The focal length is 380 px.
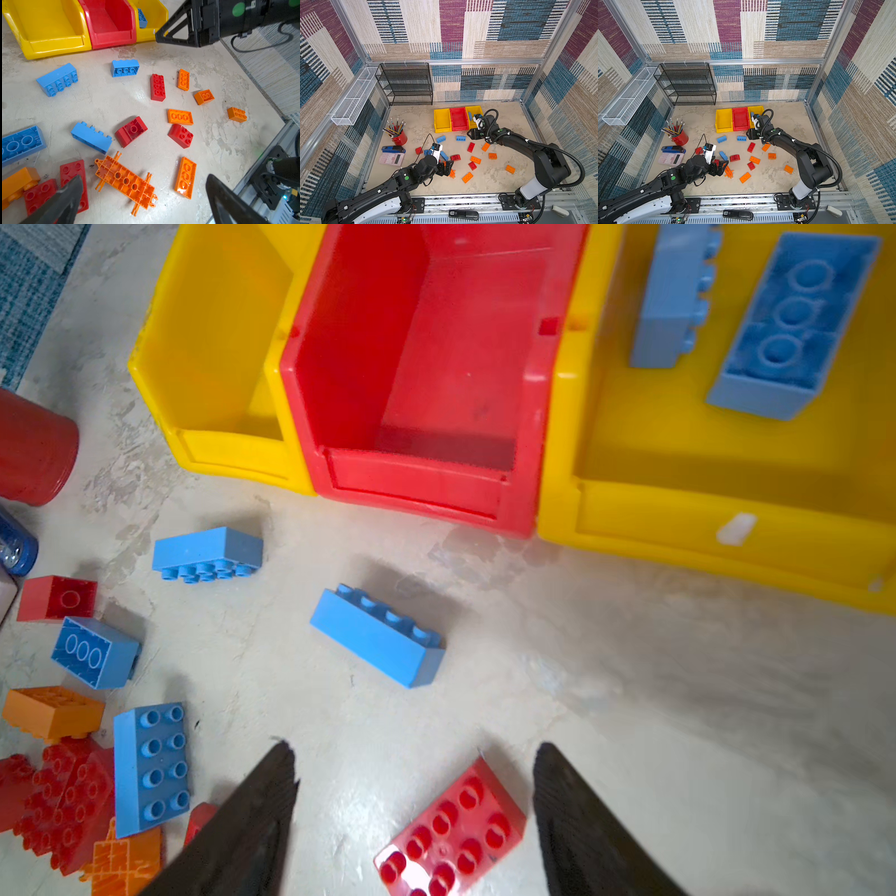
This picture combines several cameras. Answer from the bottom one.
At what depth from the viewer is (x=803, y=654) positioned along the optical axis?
16.5cm

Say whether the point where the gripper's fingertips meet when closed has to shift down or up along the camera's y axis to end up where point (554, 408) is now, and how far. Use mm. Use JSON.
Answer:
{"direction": "up", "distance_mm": 98}

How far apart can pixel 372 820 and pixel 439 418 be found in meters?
0.214

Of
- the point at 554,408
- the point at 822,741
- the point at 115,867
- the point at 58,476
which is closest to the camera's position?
the point at 554,408

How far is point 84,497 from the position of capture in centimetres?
32.5

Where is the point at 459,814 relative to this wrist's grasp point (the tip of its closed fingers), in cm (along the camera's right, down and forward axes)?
(1.3, 5.6, 7.7)

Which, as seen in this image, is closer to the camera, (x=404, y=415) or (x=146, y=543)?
(x=404, y=415)

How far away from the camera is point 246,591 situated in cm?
25.1

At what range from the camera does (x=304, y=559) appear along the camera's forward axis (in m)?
0.243

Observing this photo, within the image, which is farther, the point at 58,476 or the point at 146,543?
the point at 58,476

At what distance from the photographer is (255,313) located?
269 mm

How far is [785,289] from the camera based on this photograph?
16.7 cm

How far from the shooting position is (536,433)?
0.463 feet

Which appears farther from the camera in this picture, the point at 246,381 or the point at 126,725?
the point at 246,381

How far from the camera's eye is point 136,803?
0.206 m

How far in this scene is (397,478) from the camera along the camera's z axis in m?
0.186

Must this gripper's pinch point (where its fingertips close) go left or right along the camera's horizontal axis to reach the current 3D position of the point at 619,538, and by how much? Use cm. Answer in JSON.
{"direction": "right", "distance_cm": 7.4}

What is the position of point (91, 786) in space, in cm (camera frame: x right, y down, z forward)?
(-23.7, 14.0, 22.9)

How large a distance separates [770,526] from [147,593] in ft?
1.231

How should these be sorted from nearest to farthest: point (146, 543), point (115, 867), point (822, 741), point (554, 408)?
point (554, 408), point (822, 741), point (115, 867), point (146, 543)

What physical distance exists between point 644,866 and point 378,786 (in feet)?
0.548

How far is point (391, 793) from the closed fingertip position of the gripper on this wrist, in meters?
0.123

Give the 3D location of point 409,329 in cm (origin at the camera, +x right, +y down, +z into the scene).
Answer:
(-2.6, -14.0, 24.4)

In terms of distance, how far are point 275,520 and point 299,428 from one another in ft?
0.306

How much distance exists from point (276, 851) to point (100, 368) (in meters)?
0.494

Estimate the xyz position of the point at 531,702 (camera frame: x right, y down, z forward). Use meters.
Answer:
(0.040, 0.065, 0.188)

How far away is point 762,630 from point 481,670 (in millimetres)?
120
